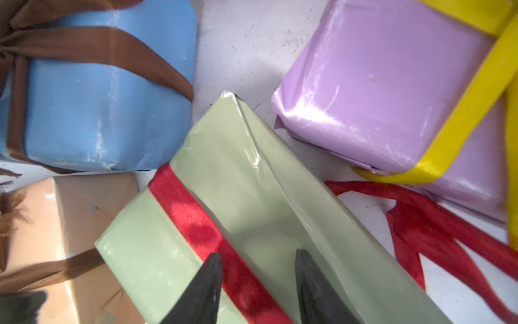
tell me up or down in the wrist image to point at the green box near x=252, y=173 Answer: up
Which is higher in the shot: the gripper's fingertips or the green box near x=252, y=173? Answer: the green box near x=252, y=173
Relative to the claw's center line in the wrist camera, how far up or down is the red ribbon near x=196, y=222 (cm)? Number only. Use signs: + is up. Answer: 1.2
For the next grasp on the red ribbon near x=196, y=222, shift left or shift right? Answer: left
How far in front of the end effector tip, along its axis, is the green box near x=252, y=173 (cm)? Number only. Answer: 1.9
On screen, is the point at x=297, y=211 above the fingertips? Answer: yes
